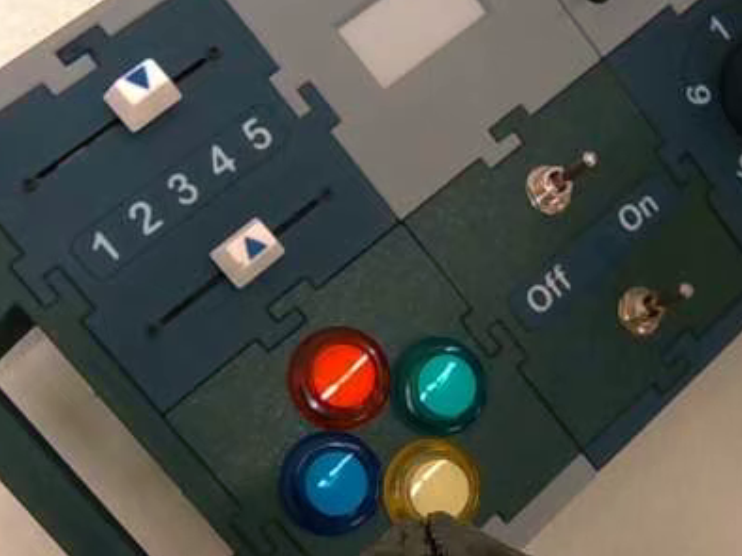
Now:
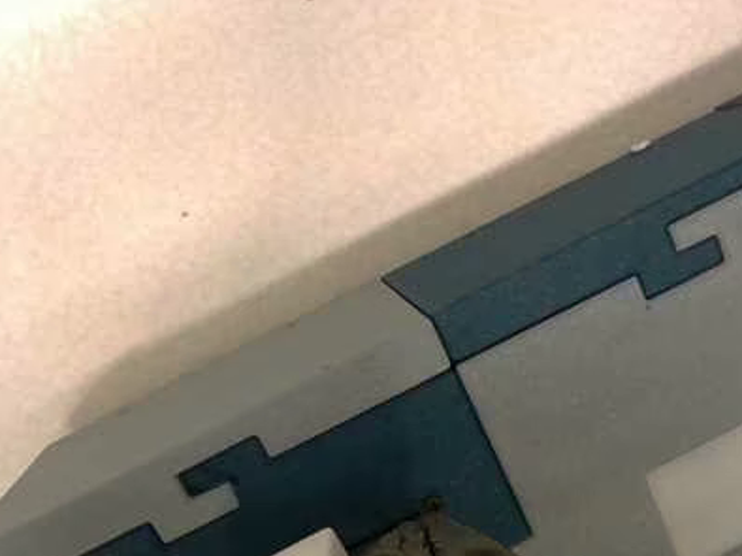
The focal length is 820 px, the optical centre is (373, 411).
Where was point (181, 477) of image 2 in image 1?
[57, 54]
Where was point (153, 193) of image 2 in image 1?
[19, 39]
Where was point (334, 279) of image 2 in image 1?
hidden
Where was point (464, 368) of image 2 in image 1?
out of view
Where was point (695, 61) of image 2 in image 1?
out of view
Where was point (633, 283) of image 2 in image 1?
out of view
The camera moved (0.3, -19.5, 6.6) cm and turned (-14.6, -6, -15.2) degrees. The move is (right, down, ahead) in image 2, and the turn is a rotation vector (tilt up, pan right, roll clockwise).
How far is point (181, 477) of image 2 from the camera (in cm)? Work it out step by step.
In image 1: (57, 54)
Lens distortion: small
Without the rotation = (57, 54) rotated by (14.6, 6, 15.2) degrees = (254, -288)
Disparity in y = -288 − 477 = -765 px
Pixels from centre = -288 − 411 = -699 px
Depth = (focal length × move down − pixels from centre × move ahead) / disparity = (820 × (-19.5) − (-699) × 6.6) / (-765) = (-15990 − (-4613.4)) / (-765) = -11376.6 / (-765) = 14.9 cm
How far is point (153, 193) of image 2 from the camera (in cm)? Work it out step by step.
In image 1: (19, 39)
Lens distortion: small
Without the rotation = (19, 39) rotated by (14.6, 6, 15.2) degrees = (216, -317)
Disparity in y = -317 − 193 = -510 px
Pixels from centre = -317 − 411 = -728 px
Depth = (focal length × move down − pixels from centre × move ahead) / disparity = (820 × (-19.5) − (-728) × 6.6) / (-510) = (-15990 − (-4804.8)) / (-510) = -11185.2 / (-510) = 21.9 cm
